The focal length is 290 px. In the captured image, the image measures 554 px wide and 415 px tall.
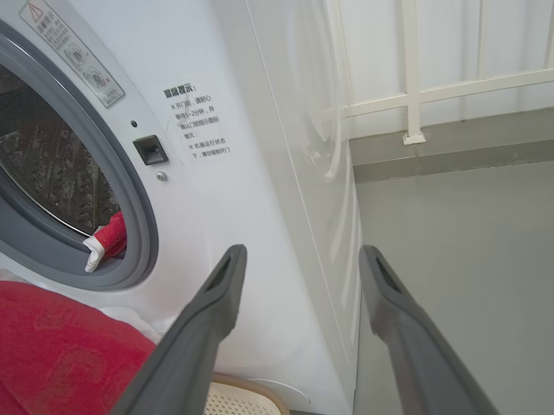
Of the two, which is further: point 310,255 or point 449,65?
point 449,65

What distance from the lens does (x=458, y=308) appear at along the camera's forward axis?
495 mm

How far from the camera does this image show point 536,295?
0.466 m

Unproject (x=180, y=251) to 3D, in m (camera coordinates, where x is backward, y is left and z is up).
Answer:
(-0.284, 0.096, -0.044)

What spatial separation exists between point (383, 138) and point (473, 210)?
1.435ft

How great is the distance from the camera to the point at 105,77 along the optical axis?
19.5cm

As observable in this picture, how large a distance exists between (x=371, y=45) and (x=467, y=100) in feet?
1.255

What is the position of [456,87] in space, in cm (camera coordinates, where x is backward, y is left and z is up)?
(-79.4, -52.9, 35.6)

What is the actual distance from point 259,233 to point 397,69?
907 millimetres

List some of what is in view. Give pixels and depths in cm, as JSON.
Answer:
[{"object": "white railing", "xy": [414, 98], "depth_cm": 84.7}]

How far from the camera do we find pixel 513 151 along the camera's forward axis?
0.771m

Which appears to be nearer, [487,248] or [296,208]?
[296,208]

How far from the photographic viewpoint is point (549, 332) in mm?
410

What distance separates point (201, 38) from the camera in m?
0.148

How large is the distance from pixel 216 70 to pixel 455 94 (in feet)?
2.952

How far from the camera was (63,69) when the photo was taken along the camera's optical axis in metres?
0.200

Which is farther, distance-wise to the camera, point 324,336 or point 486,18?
point 486,18

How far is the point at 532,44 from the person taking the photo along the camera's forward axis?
0.747 m
